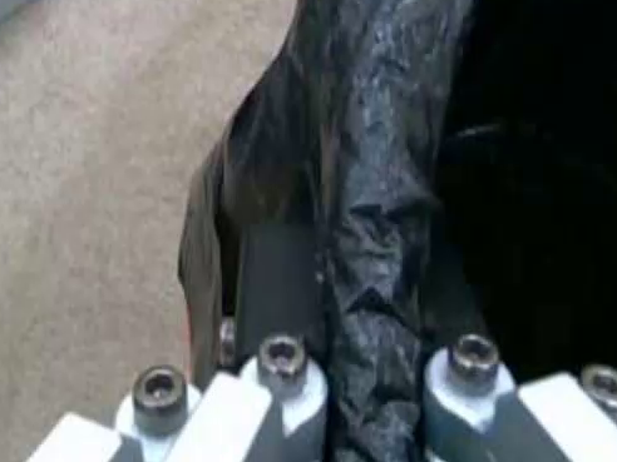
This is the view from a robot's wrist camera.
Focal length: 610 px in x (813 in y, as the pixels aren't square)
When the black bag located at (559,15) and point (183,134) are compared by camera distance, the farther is point (183,134).
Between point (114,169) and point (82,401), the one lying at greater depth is point (114,169).
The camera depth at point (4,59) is 53 centimeters.
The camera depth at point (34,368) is 43 centimeters.
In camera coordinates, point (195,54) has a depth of 58 centimeters.
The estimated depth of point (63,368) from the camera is 43 centimeters.
